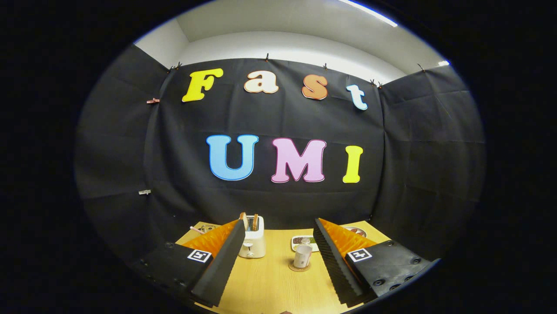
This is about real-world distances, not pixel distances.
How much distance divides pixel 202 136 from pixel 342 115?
0.981 meters

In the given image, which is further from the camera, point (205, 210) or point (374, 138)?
point (374, 138)

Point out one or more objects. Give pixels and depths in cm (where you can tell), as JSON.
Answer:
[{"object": "white toaster", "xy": [253, 242], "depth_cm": 45.4}, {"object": "wooden table", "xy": [269, 279]}, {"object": "plate", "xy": [357, 231]}, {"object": "small pale upright container", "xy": [302, 256], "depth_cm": 39.6}]

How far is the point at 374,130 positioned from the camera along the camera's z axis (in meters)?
1.011

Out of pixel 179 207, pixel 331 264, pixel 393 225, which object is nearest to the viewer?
pixel 331 264

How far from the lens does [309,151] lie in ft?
2.932

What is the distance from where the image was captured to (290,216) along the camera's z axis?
87.7 centimetres

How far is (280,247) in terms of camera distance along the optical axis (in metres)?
0.583

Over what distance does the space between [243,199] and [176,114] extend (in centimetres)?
79.4

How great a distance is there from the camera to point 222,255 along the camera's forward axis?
0.071m

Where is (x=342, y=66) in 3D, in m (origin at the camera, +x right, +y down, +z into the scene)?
(0.604, -1.109, 1.007)

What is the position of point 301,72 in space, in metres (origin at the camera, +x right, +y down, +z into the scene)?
(0.153, -0.813, 0.903)

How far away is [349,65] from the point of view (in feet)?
3.372

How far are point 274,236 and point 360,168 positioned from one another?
81.6cm

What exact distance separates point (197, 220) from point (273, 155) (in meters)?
0.706

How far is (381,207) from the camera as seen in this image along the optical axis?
982mm

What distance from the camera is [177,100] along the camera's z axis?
70.2 centimetres

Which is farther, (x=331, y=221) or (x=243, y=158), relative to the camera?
(x=331, y=221)
